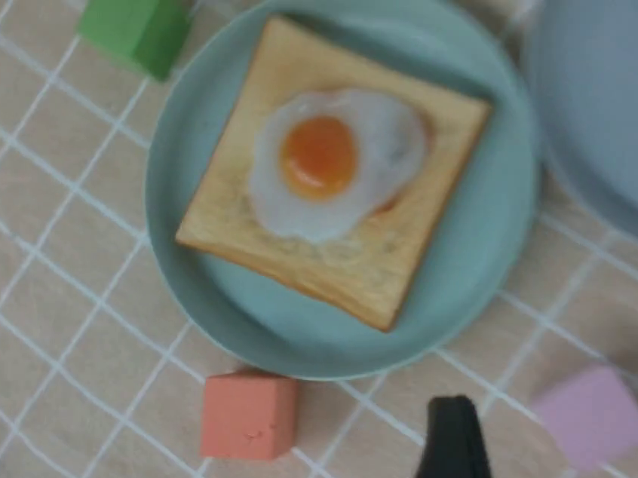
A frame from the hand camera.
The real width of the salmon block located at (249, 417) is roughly 4.7 cm.
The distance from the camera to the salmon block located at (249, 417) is 30.8 cm.
